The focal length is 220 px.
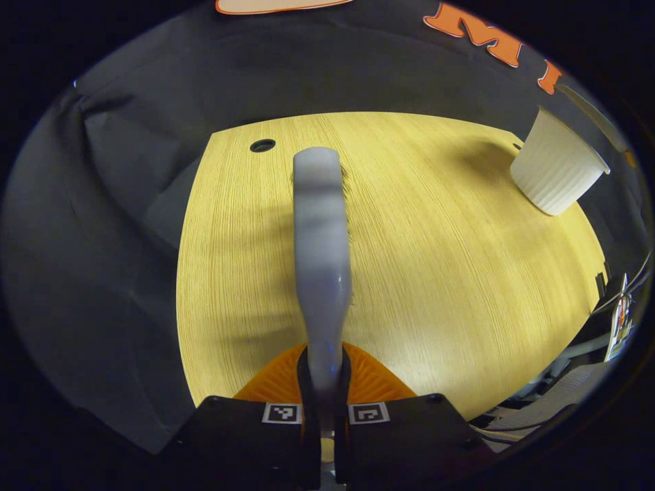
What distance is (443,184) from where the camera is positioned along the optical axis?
23.2cm

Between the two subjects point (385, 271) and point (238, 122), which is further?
point (238, 122)

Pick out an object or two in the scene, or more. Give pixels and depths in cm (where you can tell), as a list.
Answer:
- white ribbed garbage bin (557, 177)
- small broom (321, 232)
- wooden desk (433, 273): 18.4 cm

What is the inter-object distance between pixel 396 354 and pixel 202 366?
0.17 meters

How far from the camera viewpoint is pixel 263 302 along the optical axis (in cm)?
17.1

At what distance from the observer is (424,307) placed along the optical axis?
0.17 meters

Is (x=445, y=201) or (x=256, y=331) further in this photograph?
(x=445, y=201)

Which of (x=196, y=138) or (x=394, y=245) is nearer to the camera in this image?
(x=394, y=245)

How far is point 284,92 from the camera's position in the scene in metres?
0.26

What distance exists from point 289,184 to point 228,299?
6.21 inches

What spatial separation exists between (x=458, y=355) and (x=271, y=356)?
165mm

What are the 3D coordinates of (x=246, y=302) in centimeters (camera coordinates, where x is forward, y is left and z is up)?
(17.1, 6.9, -5.6)

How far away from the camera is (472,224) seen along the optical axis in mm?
207

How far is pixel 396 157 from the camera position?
0.25 metres

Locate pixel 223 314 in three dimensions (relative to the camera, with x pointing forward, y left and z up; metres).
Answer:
(0.165, 0.091, -0.069)

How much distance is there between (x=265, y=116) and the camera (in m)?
0.30

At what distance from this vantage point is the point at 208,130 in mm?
285

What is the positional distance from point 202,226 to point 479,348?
1.073 feet
